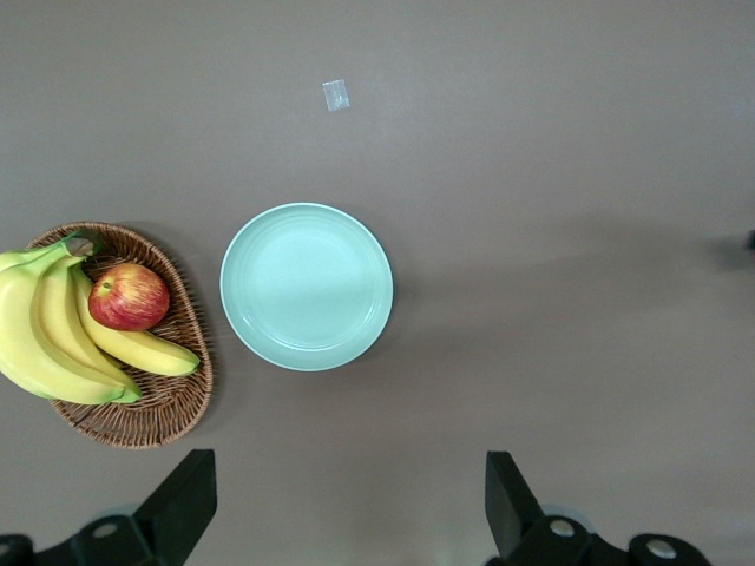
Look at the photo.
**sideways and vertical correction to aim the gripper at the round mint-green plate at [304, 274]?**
8.1 cm left / 4.5 cm up

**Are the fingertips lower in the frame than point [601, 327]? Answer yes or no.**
yes

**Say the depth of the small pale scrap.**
about 50.2 cm

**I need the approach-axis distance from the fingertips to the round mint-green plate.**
about 38.3 cm

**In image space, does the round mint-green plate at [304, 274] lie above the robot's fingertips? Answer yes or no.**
yes

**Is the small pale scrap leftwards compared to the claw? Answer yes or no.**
yes

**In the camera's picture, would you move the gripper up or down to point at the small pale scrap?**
up

